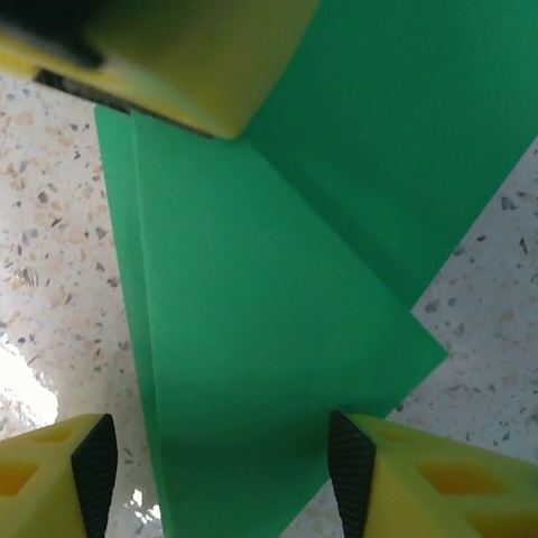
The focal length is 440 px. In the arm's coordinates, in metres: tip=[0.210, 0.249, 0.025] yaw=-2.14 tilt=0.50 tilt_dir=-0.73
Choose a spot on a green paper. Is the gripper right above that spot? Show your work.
Green paper: pixel (271, 327)
Spot straight below the gripper: (219, 421)
Error right in the image ≈ 0.012 m
Error up in the image ≈ 0.022 m
Image right, in the arm's axes = (cos(yaw), sin(yaw)) = (cos(-2.14), sin(-2.14)) = (-0.539, -0.842)
Image up, in the arm's axes = (-sin(yaw), cos(yaw)) = (0.842, -0.539)
Move = error right × image right + error up × image up = 0.012 × (-0.539, -0.842) + 0.022 × (0.842, -0.539) = (0.012, -0.022) m
New position = tip + move = (0.210, 0.249) + (0.012, -0.022) = (0.222, 0.227) m
Distance to move = √(0.012² + (-0.022)²) = 0.025 m
Lined up (within 0.02 m)? 0.025 ≥ 0.02, so no
